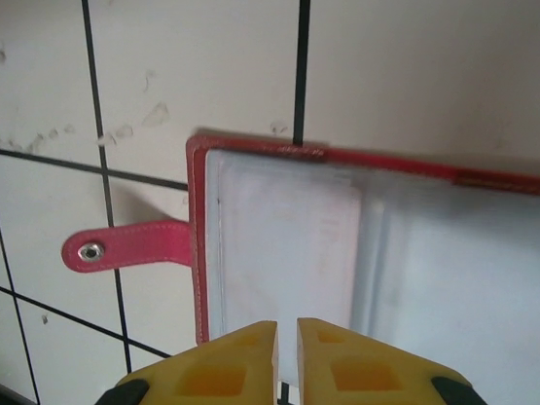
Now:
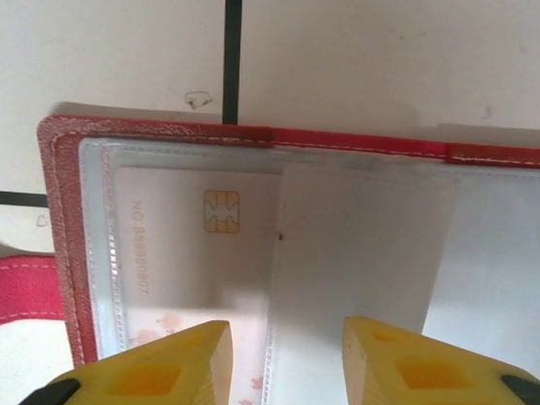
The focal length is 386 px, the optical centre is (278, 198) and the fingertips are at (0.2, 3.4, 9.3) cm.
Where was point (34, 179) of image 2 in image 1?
[182, 173]
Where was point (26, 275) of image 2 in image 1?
[174, 233]
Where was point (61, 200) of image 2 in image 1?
[194, 190]
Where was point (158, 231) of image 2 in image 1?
[246, 215]
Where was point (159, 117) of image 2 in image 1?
[253, 138]
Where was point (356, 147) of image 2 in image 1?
[384, 167]
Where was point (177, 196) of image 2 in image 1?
[259, 192]
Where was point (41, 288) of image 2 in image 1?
[181, 243]
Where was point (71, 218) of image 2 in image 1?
[199, 201]
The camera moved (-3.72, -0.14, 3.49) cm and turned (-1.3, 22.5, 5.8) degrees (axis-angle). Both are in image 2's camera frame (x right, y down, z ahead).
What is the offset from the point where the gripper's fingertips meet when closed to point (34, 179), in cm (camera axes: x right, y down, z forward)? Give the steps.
Match in image 1: (182, 173)
Lens distortion: small
Without the rotation = (182, 173) rotated by (1.3, -22.5, -5.8) degrees = (-11, 179)
Shift in x = -11 − 34 = -45 px
Pixels from centre = -11 − 278 = -289 px
Depth = (focal length × move right − pixels from centre × move ahead) ÷ shift = (386 × (-3.72) − (-289) × 3.49) ÷ (-45) = (-1435.92 − (-1008.61)) ÷ (-45) = -427.31 ÷ (-45) = 9.5 cm
Right of the camera = (x − centre x) × depth ÷ focal length = (34 − 278) × 9.5 ÷ 386 = -6.0 cm
Down from the camera = (y − centre y) × depth ÷ focal length = (179 − 198) × 9.5 ÷ 386 = -0.5 cm
From the fingertips = (right, down, depth) − fingertips = (-6.0, -0.5, 9.5) − (0.2, 3.4, 9.3) = (-6.2, -3.9, 0.2) cm
Is that point where the fingertips would close? no
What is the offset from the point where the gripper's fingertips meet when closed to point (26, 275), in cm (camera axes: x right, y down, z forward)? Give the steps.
Match in image 1: (174, 233)
Lens distortion: small
Without the rotation = (174, 233) rotated by (1.3, -22.5, -5.8) degrees = (-13, 252)
Shift in x = -13 − 26 = -39 px
Pixels from centre = -13 − 278 = -291 px
Depth = (focal length × move right − pixels from centre × move ahead) ÷ shift = (386 × (-3.72) − (-291) × 3.49) ÷ (-39) = (-1435.92 − (-1015.59)) ÷ (-39) = -420.33 ÷ (-39) = 10.8 cm
Right of the camera ≈ -7.2 cm
Down from the camera ≈ 2.2 cm
From the fingertips = (right, down, depth) − fingertips = (-7.2, 2.2, 10.8) − (0.2, 3.4, 9.3) = (-7.4, -1.2, 1.5) cm
Is that point where the fingertips would close? no
